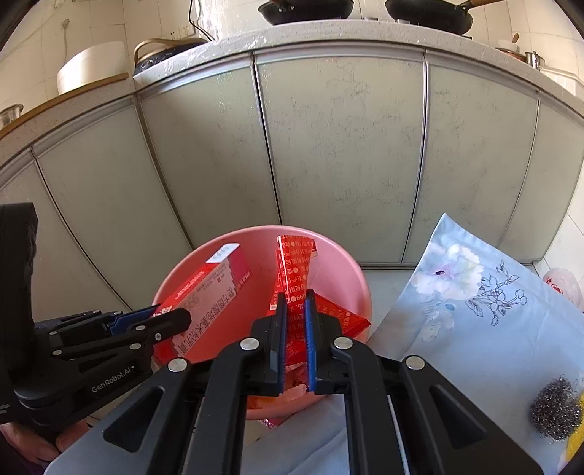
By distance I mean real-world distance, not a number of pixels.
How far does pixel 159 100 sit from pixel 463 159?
0.849 metres

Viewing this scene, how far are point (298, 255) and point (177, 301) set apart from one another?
4.20 inches

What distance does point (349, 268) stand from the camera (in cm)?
22.9

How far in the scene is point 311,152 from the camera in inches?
22.06

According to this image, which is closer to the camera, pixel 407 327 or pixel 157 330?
pixel 157 330

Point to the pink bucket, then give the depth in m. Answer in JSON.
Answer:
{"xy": [355, 276], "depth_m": 0.219}

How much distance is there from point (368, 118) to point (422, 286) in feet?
1.401

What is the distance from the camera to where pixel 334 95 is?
0.455 meters

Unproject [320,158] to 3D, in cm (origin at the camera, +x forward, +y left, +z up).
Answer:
(56.7, -7.3, 19.9)

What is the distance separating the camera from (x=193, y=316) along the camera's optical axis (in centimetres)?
17.7

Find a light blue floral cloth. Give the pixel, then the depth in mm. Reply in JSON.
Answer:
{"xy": [484, 310], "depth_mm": 160}

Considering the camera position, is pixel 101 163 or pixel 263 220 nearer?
pixel 101 163

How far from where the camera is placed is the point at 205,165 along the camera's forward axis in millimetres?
629

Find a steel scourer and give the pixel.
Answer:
[556, 409]

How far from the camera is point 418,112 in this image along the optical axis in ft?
1.425

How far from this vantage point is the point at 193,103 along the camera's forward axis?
0.505m

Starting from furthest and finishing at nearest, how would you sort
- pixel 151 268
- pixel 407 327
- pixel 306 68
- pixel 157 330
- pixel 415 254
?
pixel 415 254 > pixel 151 268 > pixel 306 68 > pixel 407 327 > pixel 157 330

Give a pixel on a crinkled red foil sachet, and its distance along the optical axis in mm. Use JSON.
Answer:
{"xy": [293, 268], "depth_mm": 134}

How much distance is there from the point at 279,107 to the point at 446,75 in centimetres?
41.5

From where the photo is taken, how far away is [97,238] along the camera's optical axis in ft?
1.441

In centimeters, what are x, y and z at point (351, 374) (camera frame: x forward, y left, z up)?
(6.1, -1.8, -4.2)
